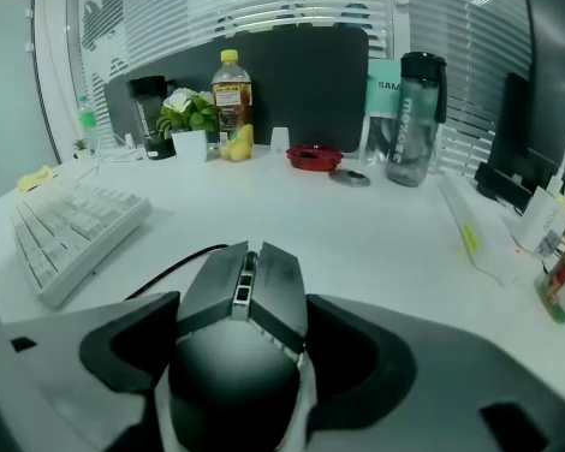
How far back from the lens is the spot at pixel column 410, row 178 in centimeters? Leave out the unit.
26.4
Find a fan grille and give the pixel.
Not in frame
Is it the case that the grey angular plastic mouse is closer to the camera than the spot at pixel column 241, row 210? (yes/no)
Yes
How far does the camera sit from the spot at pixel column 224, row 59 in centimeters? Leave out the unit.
22.0
